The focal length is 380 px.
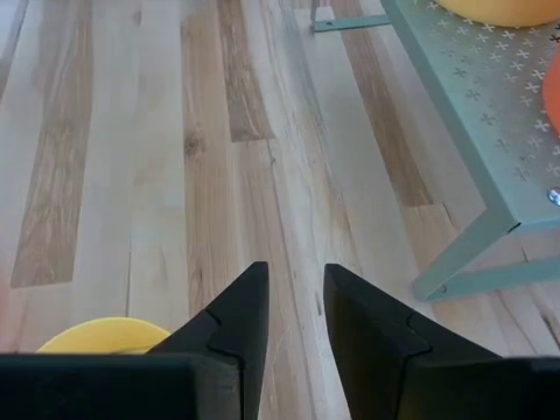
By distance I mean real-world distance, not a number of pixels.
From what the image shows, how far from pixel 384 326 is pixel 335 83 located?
350mm

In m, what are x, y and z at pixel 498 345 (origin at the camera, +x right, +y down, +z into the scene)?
(0.153, 0.095, 0.270)

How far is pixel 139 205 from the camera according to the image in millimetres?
312

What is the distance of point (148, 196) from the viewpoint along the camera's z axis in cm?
31.6

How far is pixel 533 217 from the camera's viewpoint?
161mm

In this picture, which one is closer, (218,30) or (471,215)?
(471,215)

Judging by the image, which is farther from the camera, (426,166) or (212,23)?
(212,23)

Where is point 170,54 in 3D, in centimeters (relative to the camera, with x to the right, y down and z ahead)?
(-11.7, -16.6, 39.9)

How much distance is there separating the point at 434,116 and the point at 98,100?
32.7 centimetres

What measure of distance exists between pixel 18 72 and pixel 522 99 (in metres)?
0.445

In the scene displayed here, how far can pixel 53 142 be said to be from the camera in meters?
0.340

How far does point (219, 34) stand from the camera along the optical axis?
416 mm

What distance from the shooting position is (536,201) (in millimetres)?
165

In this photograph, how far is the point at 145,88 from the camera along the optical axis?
37.5 centimetres

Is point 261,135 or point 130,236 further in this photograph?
point 261,135

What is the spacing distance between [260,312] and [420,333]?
31 millimetres

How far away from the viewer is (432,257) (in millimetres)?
300
